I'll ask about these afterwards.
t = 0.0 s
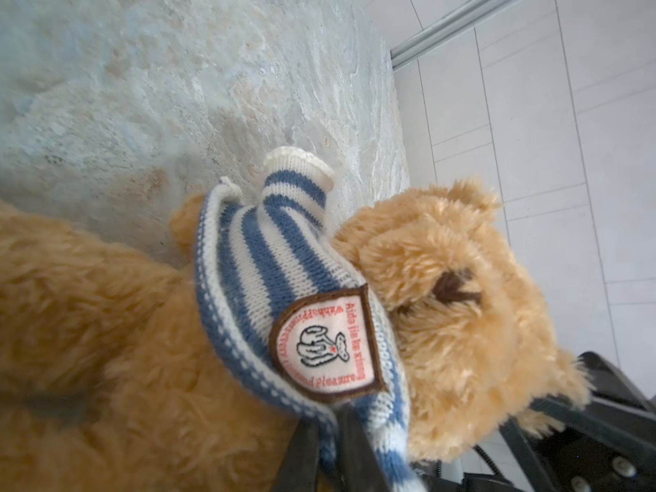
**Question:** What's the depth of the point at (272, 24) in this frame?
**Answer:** about 29.2 centimetres

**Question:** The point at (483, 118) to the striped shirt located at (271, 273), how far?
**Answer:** about 67.9 centimetres

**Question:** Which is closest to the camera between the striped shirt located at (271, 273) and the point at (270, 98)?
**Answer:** the striped shirt located at (271, 273)

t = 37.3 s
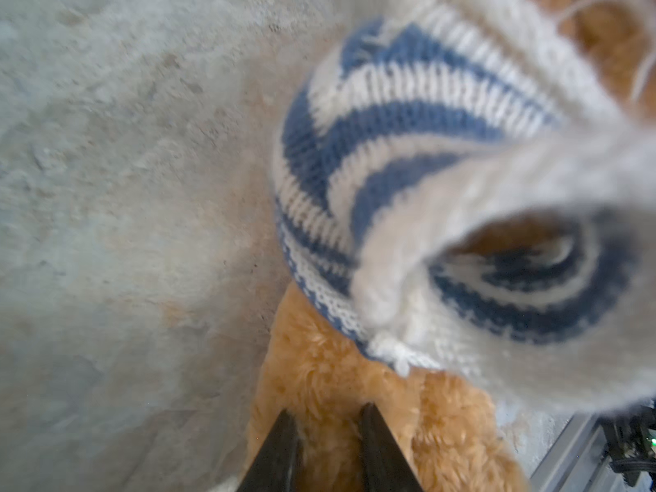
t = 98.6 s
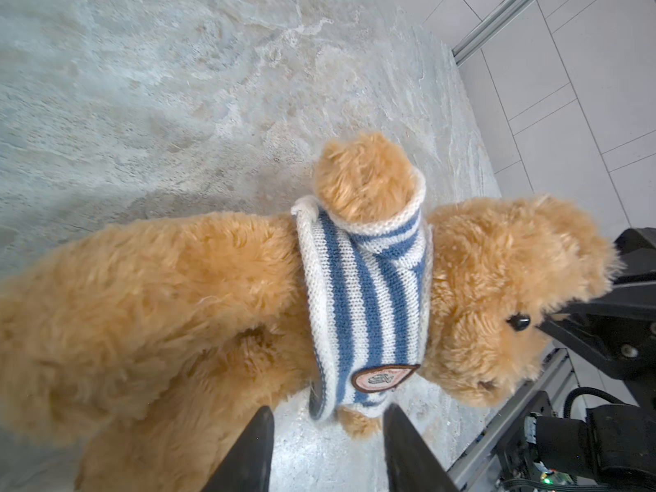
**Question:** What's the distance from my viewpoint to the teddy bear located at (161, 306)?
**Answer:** about 9.5 centimetres

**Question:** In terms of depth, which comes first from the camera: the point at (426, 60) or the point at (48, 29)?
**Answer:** the point at (48, 29)

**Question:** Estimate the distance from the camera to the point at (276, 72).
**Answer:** about 30.1 centimetres

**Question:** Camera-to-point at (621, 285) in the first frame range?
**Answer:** about 49.0 centimetres

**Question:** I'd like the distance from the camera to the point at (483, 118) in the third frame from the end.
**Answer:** about 60.6 centimetres

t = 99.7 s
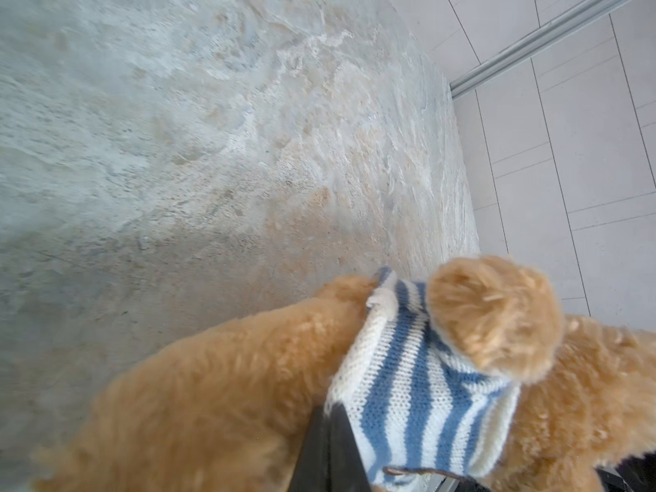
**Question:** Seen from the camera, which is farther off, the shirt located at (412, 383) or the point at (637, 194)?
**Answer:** the point at (637, 194)

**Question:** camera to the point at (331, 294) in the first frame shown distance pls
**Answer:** about 8.1 centimetres

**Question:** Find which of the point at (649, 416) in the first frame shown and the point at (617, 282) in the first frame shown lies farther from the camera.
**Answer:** the point at (617, 282) in the first frame shown

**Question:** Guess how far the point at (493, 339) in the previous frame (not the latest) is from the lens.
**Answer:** about 13.3 centimetres

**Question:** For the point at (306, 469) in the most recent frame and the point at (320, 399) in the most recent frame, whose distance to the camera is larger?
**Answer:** the point at (320, 399) in the most recent frame

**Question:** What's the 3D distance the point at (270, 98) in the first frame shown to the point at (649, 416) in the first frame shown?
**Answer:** about 32.3 centimetres

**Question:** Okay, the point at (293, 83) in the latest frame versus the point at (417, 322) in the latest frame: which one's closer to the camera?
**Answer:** the point at (417, 322) in the latest frame

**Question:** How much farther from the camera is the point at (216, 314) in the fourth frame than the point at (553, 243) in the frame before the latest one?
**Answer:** 2.8 centimetres

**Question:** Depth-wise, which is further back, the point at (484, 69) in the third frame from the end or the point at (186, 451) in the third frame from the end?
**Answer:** the point at (186, 451) in the third frame from the end

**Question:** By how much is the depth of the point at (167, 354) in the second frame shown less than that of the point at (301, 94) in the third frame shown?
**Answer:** 20.9 centimetres

